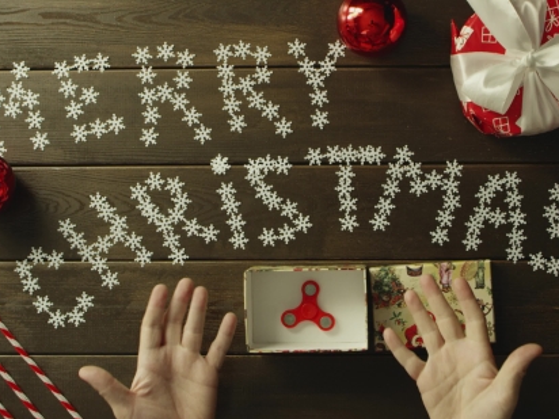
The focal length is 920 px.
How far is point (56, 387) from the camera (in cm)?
114.3
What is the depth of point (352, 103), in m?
1.12
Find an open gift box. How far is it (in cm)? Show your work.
Pixel: (348, 305)
Edges: (244, 316), (489, 289)
Size in the image = √((489 − 244)² + (316 − 289)²) = 246 px
True size ≈ 29.4 cm
Distance from the camera = focal length × true size / size in the image = 920 × 29.4 / 246 = 110.0 cm
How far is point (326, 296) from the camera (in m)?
1.10
